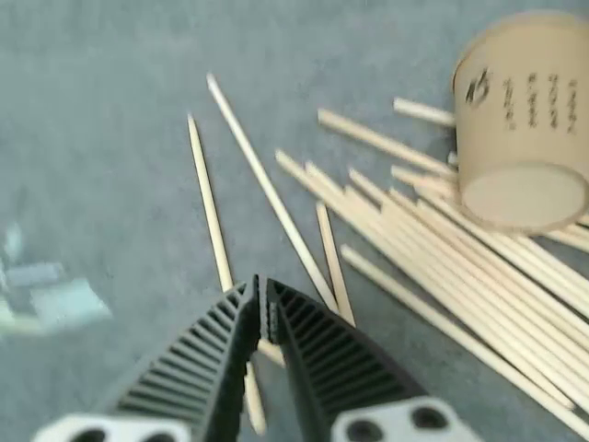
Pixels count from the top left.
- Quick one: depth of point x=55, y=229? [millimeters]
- The camera is 210 mm from point x=55, y=229.
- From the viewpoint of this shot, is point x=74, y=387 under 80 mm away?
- no
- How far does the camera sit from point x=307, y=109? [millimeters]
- 238 mm from the camera.
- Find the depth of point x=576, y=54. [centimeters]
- The camera is 16.3 cm from point x=576, y=54.
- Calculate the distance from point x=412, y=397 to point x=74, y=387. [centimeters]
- I get 15.1 cm.
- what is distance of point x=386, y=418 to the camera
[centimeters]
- Estimated at 7.3 cm.
